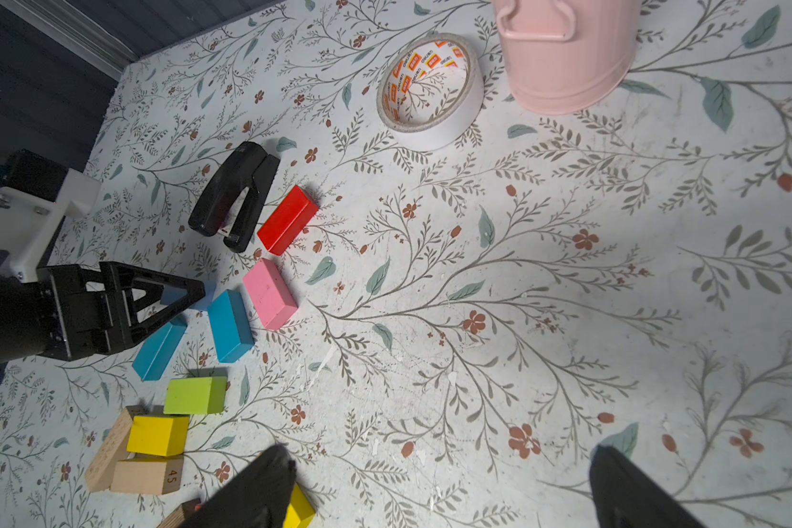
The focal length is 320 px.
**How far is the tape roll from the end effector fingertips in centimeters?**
Roughly 29.9cm.

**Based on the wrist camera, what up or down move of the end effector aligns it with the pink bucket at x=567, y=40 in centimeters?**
12.1cm up.

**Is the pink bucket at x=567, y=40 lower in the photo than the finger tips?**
No.

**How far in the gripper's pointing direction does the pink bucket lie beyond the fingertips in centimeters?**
Roughly 16.5cm.

